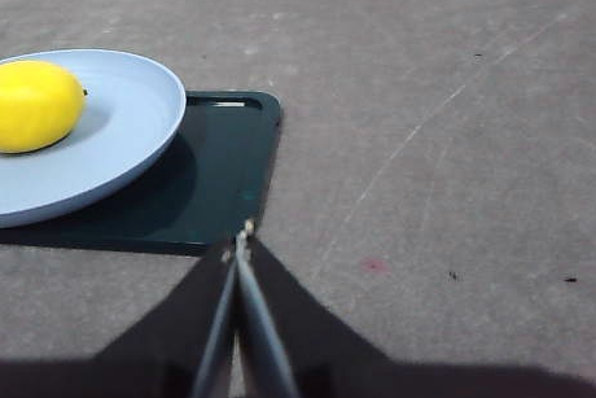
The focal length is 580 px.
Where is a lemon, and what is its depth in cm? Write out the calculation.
Location: (21, 105)
Endpoints: (17, 61), (17, 152)
Apparent span = 152 - 61 = 91 px
Actual span ≈ 5.6 cm
Distance from the camera = focal length · actual span / apparent span = 580 · 5.6 / 91 = 35.7 cm
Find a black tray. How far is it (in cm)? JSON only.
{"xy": [205, 186], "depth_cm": 34.2}
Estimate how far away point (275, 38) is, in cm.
52.5
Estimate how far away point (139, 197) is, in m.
0.337
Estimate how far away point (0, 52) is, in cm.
53.9
